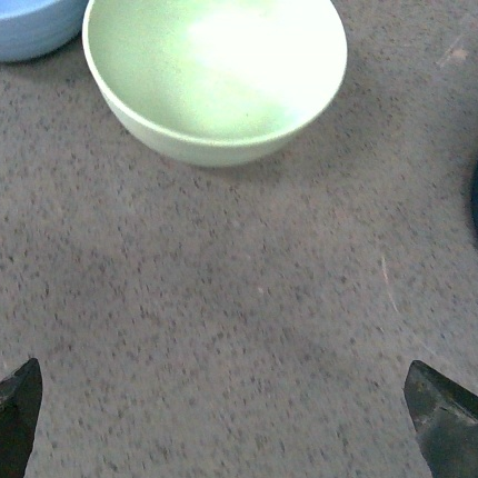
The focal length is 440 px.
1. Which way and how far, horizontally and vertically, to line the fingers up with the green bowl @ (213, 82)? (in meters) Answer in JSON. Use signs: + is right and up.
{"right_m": 0.014, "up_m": 0.034}
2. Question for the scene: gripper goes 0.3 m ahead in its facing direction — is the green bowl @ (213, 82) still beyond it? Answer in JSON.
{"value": false}
